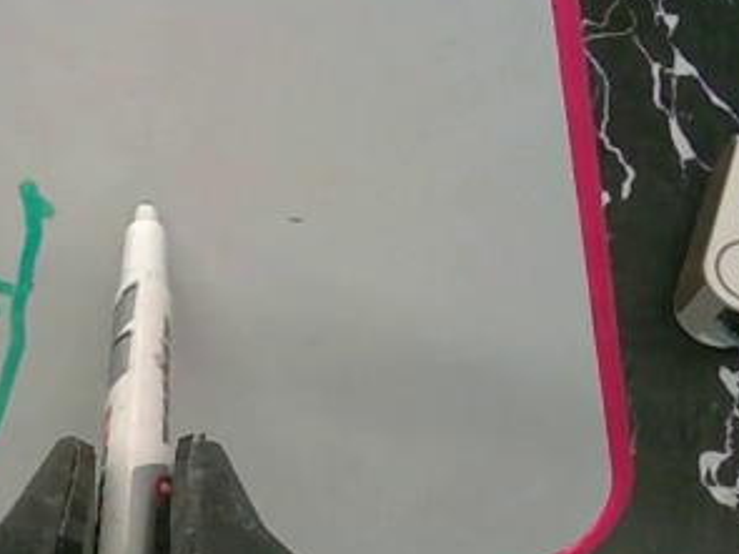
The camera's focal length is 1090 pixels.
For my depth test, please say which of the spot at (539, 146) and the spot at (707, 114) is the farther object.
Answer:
the spot at (707, 114)
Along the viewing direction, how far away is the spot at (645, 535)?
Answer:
12.8 in
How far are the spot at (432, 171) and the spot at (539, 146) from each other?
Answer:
1.0 in
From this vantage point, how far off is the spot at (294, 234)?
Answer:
8.9 in
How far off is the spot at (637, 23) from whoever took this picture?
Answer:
16.1 in
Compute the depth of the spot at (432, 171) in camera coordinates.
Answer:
9.2 in
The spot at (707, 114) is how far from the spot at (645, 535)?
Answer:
5.9 in
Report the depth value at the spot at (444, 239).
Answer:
9.5 in
